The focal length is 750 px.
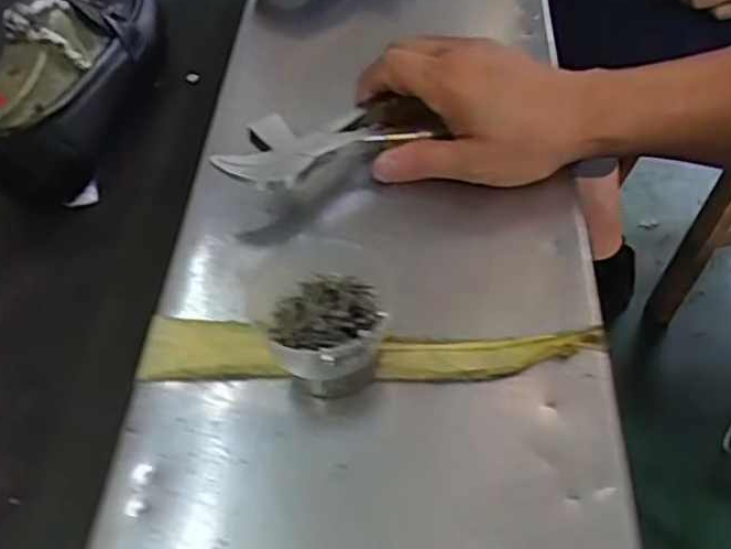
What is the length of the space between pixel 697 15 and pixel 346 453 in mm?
693

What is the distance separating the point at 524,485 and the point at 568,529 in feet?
0.082

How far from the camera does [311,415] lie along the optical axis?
34.6 cm

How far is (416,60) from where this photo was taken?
0.422 metres

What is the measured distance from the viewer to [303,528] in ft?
1.024

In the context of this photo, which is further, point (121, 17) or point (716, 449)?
point (716, 449)

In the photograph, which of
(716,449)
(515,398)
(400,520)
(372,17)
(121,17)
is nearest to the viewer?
(400,520)

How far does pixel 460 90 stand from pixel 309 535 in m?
0.241

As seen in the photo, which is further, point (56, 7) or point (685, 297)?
point (685, 297)

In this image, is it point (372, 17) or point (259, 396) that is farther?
point (372, 17)

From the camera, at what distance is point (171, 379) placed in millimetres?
365

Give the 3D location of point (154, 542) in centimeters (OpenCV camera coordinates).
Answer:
(-8.6, 10.9, 31.4)

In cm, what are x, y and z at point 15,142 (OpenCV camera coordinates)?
(-20.3, -7.7, 45.4)

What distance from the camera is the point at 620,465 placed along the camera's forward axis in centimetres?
32.2

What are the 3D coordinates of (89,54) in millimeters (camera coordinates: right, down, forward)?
(-179, -143, 504)

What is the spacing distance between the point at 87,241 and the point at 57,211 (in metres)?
0.029

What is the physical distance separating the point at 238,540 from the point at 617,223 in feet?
3.163

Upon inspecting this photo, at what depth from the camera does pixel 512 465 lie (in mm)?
325

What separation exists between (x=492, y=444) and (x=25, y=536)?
218 millimetres

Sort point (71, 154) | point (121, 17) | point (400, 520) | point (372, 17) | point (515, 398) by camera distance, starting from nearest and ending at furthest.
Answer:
point (400, 520) → point (515, 398) → point (71, 154) → point (121, 17) → point (372, 17)

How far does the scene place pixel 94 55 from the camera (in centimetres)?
50.8

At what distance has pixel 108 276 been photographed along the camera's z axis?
1.552ft

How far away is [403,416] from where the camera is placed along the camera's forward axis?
1.125ft
